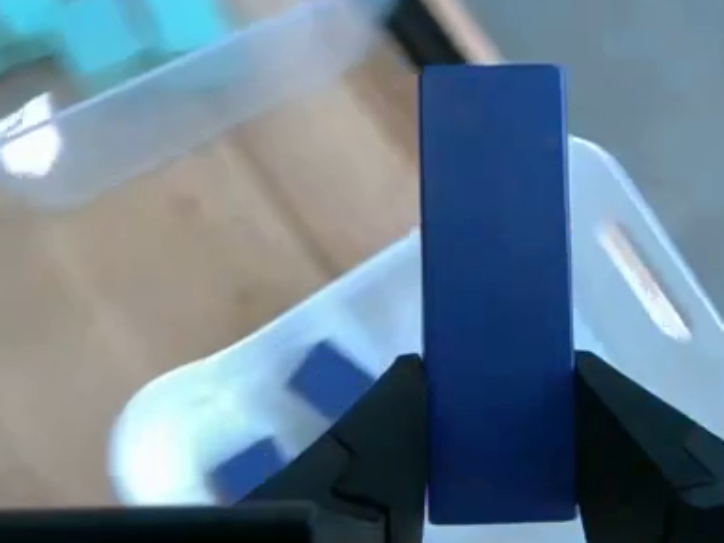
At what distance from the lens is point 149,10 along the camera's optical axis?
24.5cm

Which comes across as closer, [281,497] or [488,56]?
[281,497]

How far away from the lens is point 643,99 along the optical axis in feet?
4.241

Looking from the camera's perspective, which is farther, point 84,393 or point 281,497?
point 84,393

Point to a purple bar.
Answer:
(494, 294)

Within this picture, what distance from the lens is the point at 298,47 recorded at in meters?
0.238

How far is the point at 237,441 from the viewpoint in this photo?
0.254 metres

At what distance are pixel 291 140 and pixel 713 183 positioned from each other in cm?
130.5

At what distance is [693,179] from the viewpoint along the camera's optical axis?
127.3 centimetres

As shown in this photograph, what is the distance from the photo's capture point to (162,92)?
0.699ft

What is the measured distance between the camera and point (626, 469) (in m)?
0.067

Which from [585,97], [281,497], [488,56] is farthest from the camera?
[585,97]

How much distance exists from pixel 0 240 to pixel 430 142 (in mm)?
224

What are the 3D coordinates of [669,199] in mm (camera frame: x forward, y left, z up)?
(1253, -677, 159)

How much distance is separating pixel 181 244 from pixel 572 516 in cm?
21.5

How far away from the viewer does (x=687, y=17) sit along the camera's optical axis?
4.457ft

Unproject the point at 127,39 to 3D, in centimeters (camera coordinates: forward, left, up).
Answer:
(24.7, 9.1, 9.1)
